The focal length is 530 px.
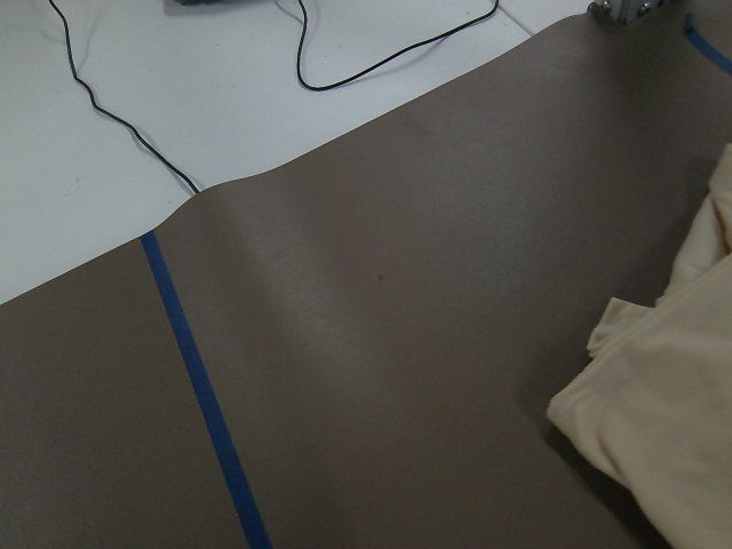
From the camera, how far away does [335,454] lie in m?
0.273

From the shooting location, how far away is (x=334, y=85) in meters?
0.560

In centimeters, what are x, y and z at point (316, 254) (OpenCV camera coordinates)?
(-3.2, -1.5, 33.4)

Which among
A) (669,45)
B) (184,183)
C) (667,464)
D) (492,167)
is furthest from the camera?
(184,183)

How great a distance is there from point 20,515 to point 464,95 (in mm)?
375

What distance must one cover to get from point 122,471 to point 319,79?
1.417 feet

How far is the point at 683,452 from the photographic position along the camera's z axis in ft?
0.811

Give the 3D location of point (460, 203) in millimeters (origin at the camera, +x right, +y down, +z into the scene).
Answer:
(59, -47, 336)

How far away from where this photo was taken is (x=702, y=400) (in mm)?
255

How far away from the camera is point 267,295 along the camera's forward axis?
1.065 feet

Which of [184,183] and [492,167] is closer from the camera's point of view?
[492,167]

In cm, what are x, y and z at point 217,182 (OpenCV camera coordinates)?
(-14.4, -9.2, 51.6)

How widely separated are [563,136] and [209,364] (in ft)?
0.871

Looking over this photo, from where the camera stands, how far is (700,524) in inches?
9.11

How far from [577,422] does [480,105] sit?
22.4 centimetres

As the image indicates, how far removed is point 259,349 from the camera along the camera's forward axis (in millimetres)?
308

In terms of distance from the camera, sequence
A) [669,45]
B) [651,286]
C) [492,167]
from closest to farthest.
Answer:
[651,286] → [492,167] → [669,45]

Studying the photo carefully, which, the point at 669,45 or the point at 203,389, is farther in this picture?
the point at 669,45

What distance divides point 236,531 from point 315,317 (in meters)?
0.119

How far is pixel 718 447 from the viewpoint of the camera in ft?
0.809

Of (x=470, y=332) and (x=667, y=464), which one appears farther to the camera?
(x=470, y=332)

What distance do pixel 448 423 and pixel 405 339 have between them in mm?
52

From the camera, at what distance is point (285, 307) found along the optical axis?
0.319 metres
